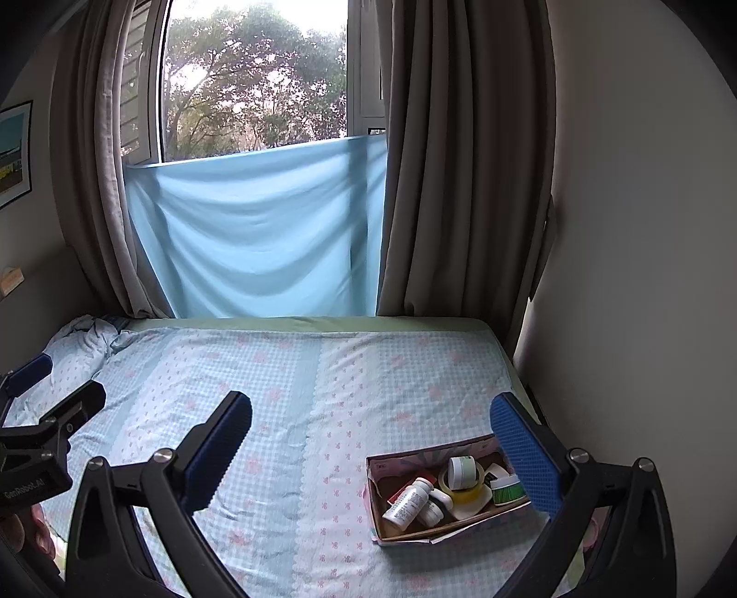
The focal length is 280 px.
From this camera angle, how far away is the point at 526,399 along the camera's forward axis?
27.33 inches

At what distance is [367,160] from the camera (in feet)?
3.061

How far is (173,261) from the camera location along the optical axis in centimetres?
111.9

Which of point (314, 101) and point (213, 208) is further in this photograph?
point (213, 208)

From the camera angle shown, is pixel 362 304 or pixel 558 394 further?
pixel 362 304

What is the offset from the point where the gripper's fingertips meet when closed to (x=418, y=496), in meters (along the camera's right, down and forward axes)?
(0.086, 0.287, 0.288)

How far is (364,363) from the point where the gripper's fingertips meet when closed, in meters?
0.709

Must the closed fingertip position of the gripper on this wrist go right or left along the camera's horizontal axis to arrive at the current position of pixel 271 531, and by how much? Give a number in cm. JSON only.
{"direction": "left", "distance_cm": 19.9}

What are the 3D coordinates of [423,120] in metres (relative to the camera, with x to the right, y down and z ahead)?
(0.159, -0.562, 0.668)

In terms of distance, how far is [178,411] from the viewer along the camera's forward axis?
64.4 centimetres

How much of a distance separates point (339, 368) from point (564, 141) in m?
1.007

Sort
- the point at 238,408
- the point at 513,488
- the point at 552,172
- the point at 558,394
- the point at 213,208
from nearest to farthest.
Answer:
the point at 238,408 < the point at 513,488 < the point at 552,172 < the point at 558,394 < the point at 213,208

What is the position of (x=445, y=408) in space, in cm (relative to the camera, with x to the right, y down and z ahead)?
(19.7, 24.5, 68.1)

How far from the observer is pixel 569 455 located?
0.064 metres

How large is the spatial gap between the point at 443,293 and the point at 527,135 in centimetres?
64.9

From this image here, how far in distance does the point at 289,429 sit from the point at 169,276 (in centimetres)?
108.0

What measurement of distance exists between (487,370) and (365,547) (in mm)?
594

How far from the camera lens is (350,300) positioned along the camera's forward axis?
49.49 inches

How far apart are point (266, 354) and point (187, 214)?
0.757 metres

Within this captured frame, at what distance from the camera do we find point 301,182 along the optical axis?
3.196 ft

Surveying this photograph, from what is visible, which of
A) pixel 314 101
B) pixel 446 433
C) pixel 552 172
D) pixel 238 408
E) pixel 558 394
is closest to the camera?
pixel 238 408

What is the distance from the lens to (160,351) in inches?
33.08

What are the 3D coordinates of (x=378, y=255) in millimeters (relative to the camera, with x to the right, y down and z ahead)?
(39, -240, 1152)

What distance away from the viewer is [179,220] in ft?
3.323

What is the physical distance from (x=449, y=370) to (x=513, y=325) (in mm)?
390

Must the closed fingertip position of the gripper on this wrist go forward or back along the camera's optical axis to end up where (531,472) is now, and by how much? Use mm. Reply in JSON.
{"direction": "back", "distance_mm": 56}

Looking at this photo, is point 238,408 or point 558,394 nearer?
point 238,408
